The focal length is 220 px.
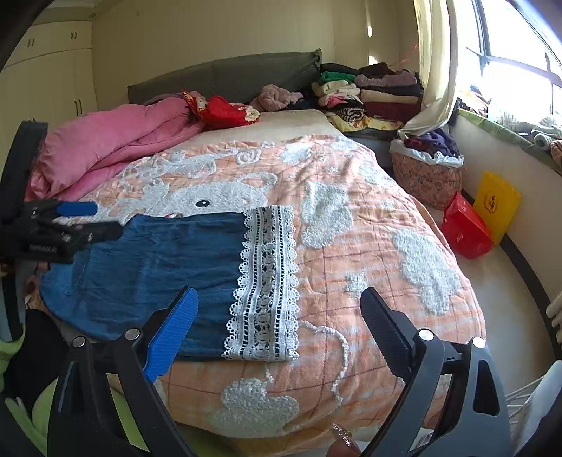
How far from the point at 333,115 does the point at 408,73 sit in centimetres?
85.0

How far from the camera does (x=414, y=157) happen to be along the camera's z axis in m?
1.11

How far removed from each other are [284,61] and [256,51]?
0.36 metres

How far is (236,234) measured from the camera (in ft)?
0.96

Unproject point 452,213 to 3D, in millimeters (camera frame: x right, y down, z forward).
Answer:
(875, -91, 830)

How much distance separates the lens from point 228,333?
0.19 m

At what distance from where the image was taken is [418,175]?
44.93 inches

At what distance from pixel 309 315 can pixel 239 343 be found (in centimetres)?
7.7

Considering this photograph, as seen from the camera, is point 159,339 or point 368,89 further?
point 368,89

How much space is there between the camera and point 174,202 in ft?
1.35

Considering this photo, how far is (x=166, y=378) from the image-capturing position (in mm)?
169

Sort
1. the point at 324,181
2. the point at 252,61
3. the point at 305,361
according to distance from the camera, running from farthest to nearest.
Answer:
the point at 252,61, the point at 324,181, the point at 305,361

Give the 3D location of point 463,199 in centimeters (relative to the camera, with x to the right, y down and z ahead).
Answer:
(98.5, -16.8, 83.2)

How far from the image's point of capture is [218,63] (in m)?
1.62

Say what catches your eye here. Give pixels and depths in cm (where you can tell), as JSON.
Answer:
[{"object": "floral basket", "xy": [425, 179], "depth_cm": 111.3}, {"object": "lace hem", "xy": [267, 281]}]

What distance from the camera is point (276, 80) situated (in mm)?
1686

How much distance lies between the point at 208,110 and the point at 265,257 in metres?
1.11

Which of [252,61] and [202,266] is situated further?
[252,61]
